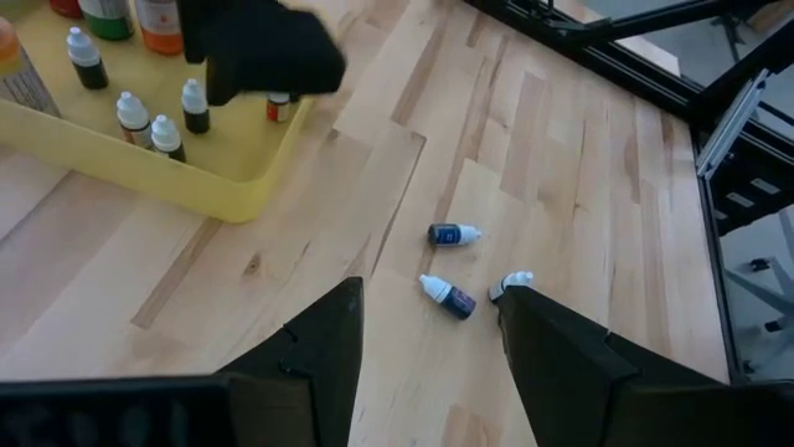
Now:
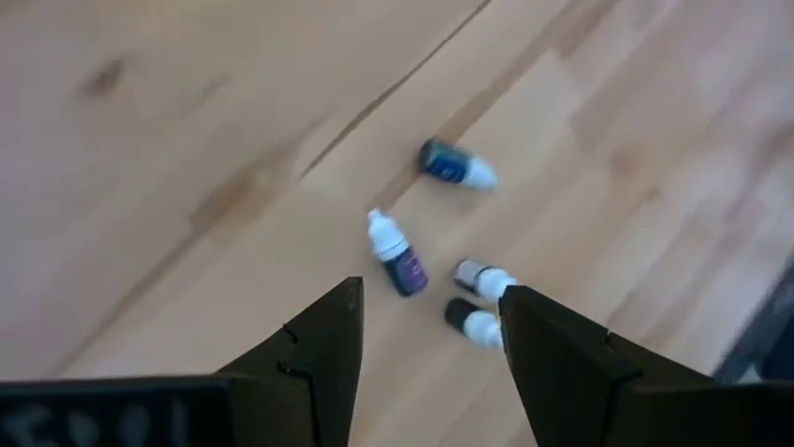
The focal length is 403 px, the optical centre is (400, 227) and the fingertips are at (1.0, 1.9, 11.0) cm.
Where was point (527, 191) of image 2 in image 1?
[502, 233]
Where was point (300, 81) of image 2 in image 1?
[348, 225]
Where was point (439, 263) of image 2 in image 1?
[477, 292]
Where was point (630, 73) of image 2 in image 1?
[517, 151]
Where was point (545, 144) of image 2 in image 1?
[495, 204]
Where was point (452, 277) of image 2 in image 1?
[489, 300]
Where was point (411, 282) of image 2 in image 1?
[465, 306]
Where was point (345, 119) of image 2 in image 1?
[380, 235]
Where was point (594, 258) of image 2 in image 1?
[570, 257]
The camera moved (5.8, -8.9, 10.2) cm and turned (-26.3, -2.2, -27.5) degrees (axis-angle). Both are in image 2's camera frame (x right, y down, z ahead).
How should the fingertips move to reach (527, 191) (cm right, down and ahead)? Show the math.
Same point in image 1: (502, 233)
Lens distortion: small
Corrected for the turn = (502, 233) rotated by (26.3, 2.2, 27.5) degrees = (557, 100)
Parallax in y = 100 − 191 = -91 px
Pixels from centre = 100 − 227 = -127 px
Depth = (focal length × move down − pixels from centre × move ahead) ÷ parallax = (403 × (-8.9) − (-127) × 10.2) ÷ (-91) = (-3586.7 − (-1295.4)) ÷ (-91) = -2291.3 ÷ (-91) = 25.2 cm
Right of the camera = (x − centre x) × depth ÷ focal length = (527 − 400) × 25.2 ÷ 403 = 7.9 cm
Down from the camera = (y − centre y) × depth ÷ focal length = (191 − 227) × 25.2 ÷ 403 = -2.3 cm
Offset = (right, down, depth) − fingertips = (7.9, -2.3, 25.2) − (1.0, 1.9, 11.0) = (6.9, -4.2, 14.2) cm
If I closed now, would that point be between the fingertips? no
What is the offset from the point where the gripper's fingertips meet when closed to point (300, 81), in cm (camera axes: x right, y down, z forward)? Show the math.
Same point in image 1: (348, 225)
Lens distortion: small
Corrected for the turn = (348, 225) rotated by (26.3, 2.2, 27.5) degrees = (413, 9)
Parallax in x = 413 − 300 = 113 px
Pixels from centre = 413 − 400 = 13 px
Depth = (focal length × move right − pixels from centre × move ahead) ÷ parallax = (403 × 5.8 − 13 × 10.2) ÷ 113 = (2337.4 − 132.6) ÷ 113 = 2204.8 ÷ 113 = 19.5 cm
Right of the camera = (x − centre x) × depth ÷ focal length = (300 − 400) × 19.5 ÷ 403 = -4.8 cm
Down from the camera = (y − centre y) × depth ÷ focal length = (81 − 227) × 19.5 ÷ 403 = -7.1 cm
Offset = (right, down, depth) − fingertips = (-4.8, -7.1, 19.5) − (1.0, 1.9, 11.0) = (-5.8, -9.0, 8.5) cm
If I closed now, would that point be between the fingertips? no
